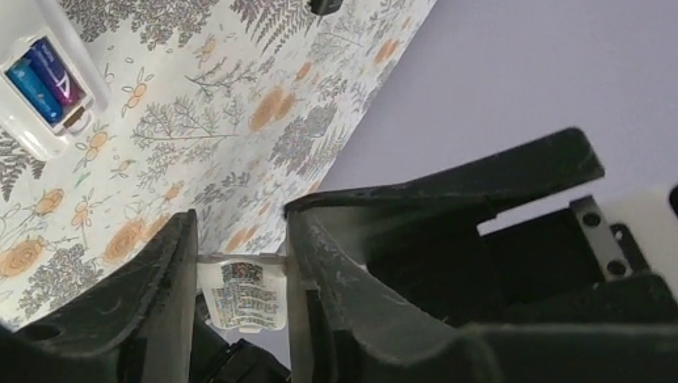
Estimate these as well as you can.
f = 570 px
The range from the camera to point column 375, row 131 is 877 mm.
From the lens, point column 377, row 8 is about 603 mm away.
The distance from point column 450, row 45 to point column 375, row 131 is 166 mm.
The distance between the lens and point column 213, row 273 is 140 mm.
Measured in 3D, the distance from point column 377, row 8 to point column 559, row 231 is 422 mm.
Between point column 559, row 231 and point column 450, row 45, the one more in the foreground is point column 559, row 231.
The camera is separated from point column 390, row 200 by 195 mm.
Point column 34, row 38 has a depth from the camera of 191 mm.
